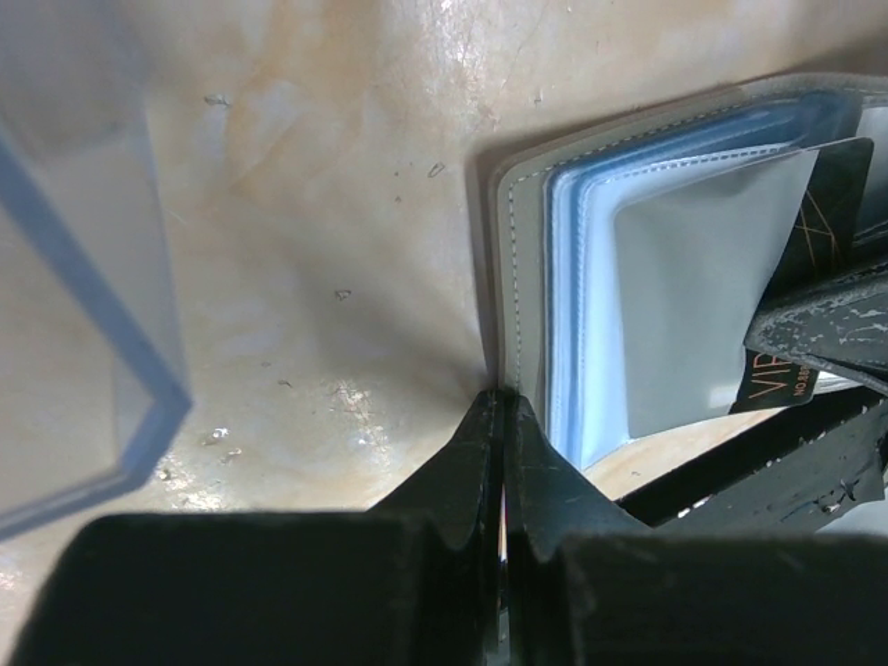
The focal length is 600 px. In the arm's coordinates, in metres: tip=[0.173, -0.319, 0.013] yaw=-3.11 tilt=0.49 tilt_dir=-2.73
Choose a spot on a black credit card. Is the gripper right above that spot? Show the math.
Black credit card: pixel (822, 236)
Going straight down, the gripper lands at: (496, 403)
Gap right in the image: about 0.077 m
Gap up in the image: about 0.038 m
Image right, in the arm's axes = (cos(yaw), sin(yaw)) = (cos(-3.11), sin(-3.11)) = (-1.000, -0.032)
Image up, in the arm's axes = (-sin(yaw), cos(yaw)) = (0.032, -1.000)
Move = gap right * image right + gap up * image up = 0.077 * (-1.000, -0.032) + 0.038 * (0.032, -1.000) = (-0.076, -0.040) m
Goal = tip + move = (0.173, -0.319) + (-0.076, -0.040) = (0.097, -0.359) m
Length of the move = sqrt((-0.076)^2 + (-0.040)^2) = 0.086 m
Lined up (within 0.02 m)? 0.086 >= 0.02, so no
